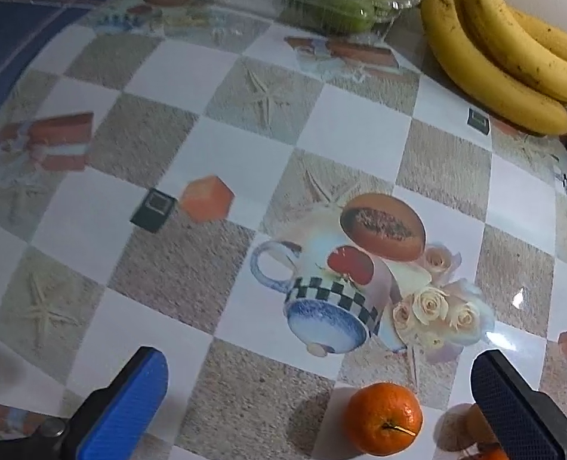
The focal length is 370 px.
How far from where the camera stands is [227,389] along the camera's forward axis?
0.17 metres

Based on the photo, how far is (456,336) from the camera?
18.6 cm

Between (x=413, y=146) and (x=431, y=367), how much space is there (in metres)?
0.14

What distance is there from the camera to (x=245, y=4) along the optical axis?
0.29m

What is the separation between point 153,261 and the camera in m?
0.19

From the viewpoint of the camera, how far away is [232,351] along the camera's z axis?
0.581ft

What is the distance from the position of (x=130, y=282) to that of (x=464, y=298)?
19.1 cm

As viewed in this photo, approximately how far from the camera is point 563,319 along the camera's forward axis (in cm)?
19.4

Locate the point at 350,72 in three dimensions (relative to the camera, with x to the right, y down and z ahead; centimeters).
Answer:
(4.8, -12.0, 25.7)

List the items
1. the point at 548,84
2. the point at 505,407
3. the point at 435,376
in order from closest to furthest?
the point at 505,407 → the point at 435,376 → the point at 548,84

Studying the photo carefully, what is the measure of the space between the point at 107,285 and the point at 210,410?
0.09 meters

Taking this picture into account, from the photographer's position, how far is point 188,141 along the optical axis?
0.22m

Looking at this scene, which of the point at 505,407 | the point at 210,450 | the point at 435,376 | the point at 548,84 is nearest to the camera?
the point at 505,407

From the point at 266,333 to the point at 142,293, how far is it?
0.07 m

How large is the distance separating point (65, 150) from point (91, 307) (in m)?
0.11

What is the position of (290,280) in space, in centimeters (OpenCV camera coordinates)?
(0.4, 2.7, 19.4)

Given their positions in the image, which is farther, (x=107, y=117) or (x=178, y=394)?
(x=107, y=117)

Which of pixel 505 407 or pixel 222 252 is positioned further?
pixel 222 252

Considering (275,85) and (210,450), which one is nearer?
(210,450)

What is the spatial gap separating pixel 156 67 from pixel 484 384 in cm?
27.8

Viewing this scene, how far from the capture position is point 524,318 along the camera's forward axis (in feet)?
0.63

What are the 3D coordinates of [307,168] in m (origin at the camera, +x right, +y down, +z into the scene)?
(0.014, -0.038, 0.221)

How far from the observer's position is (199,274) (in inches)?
7.53
